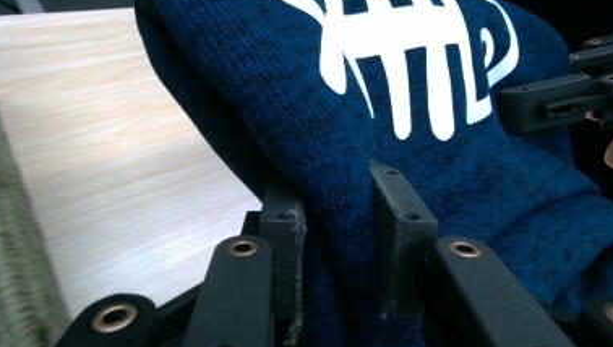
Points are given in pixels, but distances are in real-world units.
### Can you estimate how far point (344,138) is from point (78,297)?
about 0.225 m

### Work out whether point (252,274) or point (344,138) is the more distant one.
point (344,138)

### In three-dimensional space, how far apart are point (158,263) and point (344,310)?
about 0.202 m

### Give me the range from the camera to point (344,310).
about 0.090 m

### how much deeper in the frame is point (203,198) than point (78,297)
about 0.072 m

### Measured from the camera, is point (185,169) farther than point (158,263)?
yes

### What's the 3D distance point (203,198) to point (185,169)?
about 0.033 m

